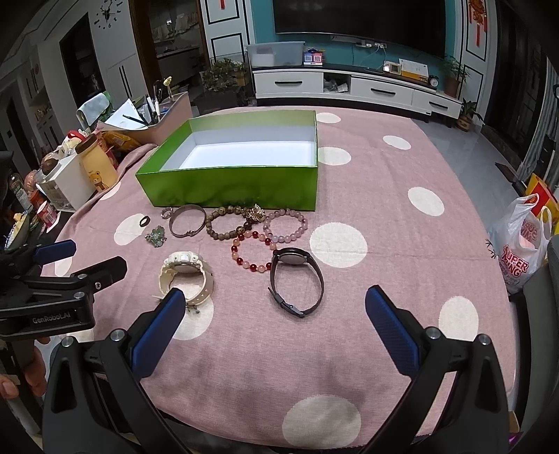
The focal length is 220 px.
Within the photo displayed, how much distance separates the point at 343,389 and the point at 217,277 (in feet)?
0.603

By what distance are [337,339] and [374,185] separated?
0.247 meters

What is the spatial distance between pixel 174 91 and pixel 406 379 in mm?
3643

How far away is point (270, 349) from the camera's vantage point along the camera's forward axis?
184mm

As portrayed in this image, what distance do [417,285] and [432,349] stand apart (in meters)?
0.191

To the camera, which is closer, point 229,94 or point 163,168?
point 163,168

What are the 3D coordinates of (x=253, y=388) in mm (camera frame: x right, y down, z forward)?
(-22, 151, 158)

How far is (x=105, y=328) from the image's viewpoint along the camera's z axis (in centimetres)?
19.3

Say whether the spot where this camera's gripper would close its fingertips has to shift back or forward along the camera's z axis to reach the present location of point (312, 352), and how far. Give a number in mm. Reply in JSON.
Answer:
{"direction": "forward", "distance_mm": 50}

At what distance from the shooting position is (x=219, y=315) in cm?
21.0

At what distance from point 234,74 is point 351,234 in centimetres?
204.1

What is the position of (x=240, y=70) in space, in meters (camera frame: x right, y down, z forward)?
(-0.336, -1.451, 1.594)

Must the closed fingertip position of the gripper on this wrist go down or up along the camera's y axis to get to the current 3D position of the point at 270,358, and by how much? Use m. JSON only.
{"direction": "down", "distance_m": 0.090}

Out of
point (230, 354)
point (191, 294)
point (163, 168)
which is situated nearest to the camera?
point (230, 354)

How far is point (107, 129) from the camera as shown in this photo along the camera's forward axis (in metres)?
0.380

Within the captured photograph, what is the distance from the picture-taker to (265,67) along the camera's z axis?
4.817 ft

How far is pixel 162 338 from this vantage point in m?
0.078

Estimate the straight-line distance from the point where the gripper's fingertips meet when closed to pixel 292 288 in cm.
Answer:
10.2

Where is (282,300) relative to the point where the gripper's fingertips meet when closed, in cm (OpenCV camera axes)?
(0.5, 3.6, 7.4)

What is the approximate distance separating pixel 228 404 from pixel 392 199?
344 mm

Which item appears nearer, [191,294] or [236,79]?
[191,294]

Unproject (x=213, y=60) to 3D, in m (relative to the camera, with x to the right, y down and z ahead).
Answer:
(-0.641, -1.686, 1.633)

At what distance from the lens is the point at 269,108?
1.845ft

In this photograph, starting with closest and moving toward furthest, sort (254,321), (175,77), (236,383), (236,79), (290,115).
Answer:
(236,383) → (254,321) → (290,115) → (236,79) → (175,77)

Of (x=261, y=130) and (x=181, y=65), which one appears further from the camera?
(x=181, y=65)

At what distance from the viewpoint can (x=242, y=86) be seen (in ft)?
5.538

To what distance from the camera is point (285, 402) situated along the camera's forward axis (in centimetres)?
14.8
